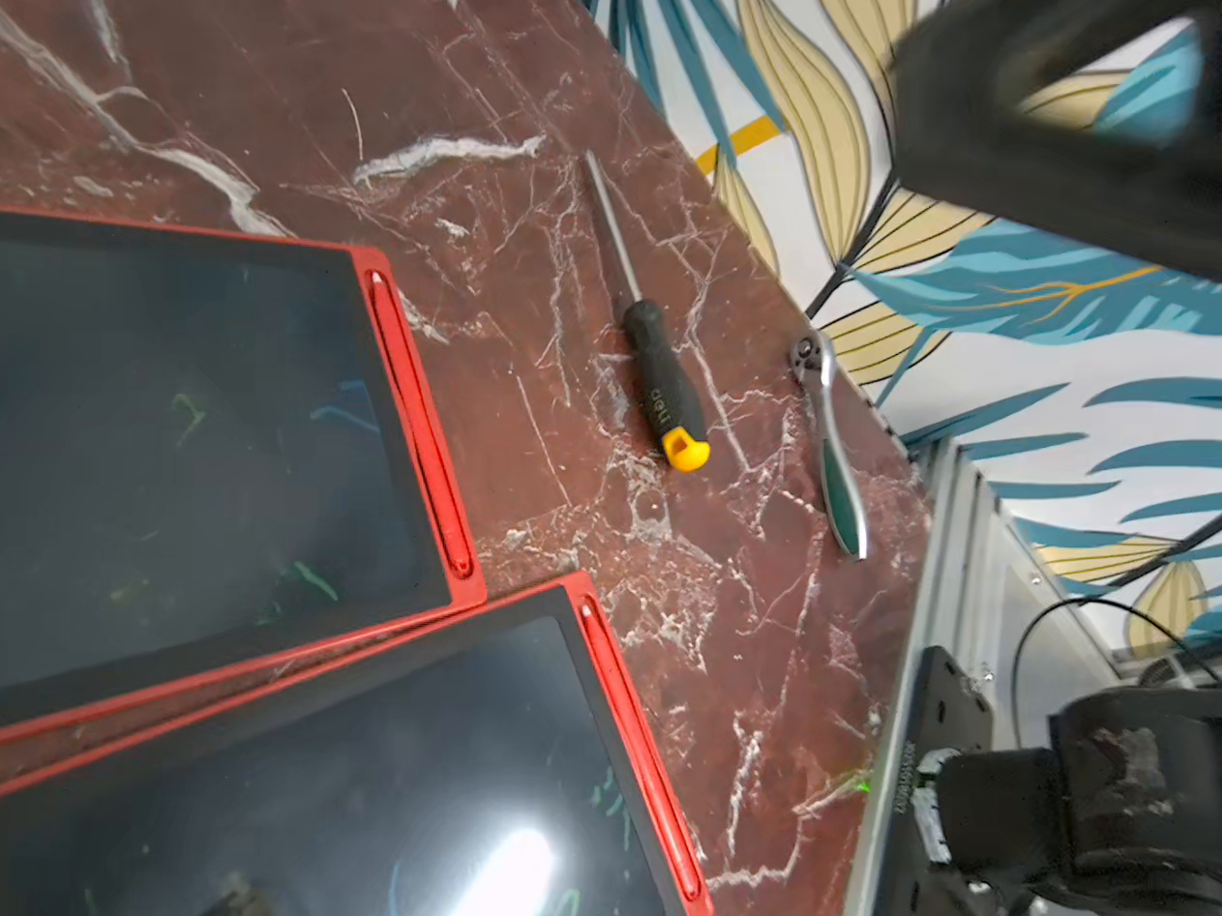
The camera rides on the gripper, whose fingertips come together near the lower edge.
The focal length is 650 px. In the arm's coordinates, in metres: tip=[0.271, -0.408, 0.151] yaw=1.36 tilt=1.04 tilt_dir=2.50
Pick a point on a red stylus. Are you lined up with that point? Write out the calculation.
Red stylus: pixel (638, 753)
Going straight down, the gripper lands at: (334, 882)
Error right in the picture ≈ 0.116 m
Error up in the picture ≈ 0.043 m
Picture right, in the arm's axes = (cos(yaw), sin(yaw)) = (cos(1.36), sin(1.36)) = (0.209, 0.978)
Picture up, in the arm's axes = (-sin(yaw), cos(yaw)) = (-0.978, 0.209)
Move = error right × picture right + error up × picture up = 0.116 × (0.209, 0.978) + 0.043 × (-0.978, 0.209) = (-0.018, 0.122) m
New position = tip + move = (0.271, -0.408) + (-0.018, 0.122) = (0.253, -0.286) m
Distance to move = √((-0.018)² + 0.122²) = 0.123 m
Lined up (within 0.02 m)? 0.123 ≥ 0.02, so no
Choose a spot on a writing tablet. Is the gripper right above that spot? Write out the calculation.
Writing tablet: pixel (322, 815)
Going straight down, the gripper lands at: (334, 882)
Error right in the picture ≈ -0.006 m
Error up in the picture ≈ 0.016 m
Picture right, in the arm's axes = (cos(yaw), sin(yaw)) = (cos(1.36), sin(1.36)) = (0.209, 0.978)
Picture up, in the arm's axes = (-sin(yaw), cos(yaw)) = (-0.978, 0.209)
Move = error right × picture right + error up × picture up = -0.006 × (0.209, 0.978) + 0.016 × (-0.978, 0.209) = (-0.017, -0.003) m
New position = tip + move = (0.271, -0.408) + (-0.017, -0.003) = (0.254, -0.411) m
Distance to move = √((-0.017)² + (-0.003)²) = 0.017 m
Lined up (within 0.02 m)? 0.017 < 0.02, so yes
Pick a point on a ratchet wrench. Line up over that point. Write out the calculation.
Ratchet wrench: pixel (835, 453)
Going straight down, the gripper lands at: (334, 882)
Error right in the picture ≈ 0.268 m
Error up in the picture ≈ 0.224 m
Picture right, in the arm's axes = (cos(yaw), sin(yaw)) = (cos(1.36), sin(1.36)) = (0.209, 0.978)
Picture up, in the arm's axes = (-sin(yaw), cos(yaw)) = (-0.978, 0.209)
Move = error right × picture right + error up × picture up = 0.268 × (0.209, 0.978) + 0.224 × (-0.978, 0.209) = (-0.163, 0.309) m
New position = tip + move = (0.271, -0.408) + (-0.163, 0.309) = (0.108, -0.099) m
Distance to move = √((-0.163)² + 0.309²) = 0.349 m
Lined up to begin with (within 0.02 m)? 0.349 ≥ 0.02, so no
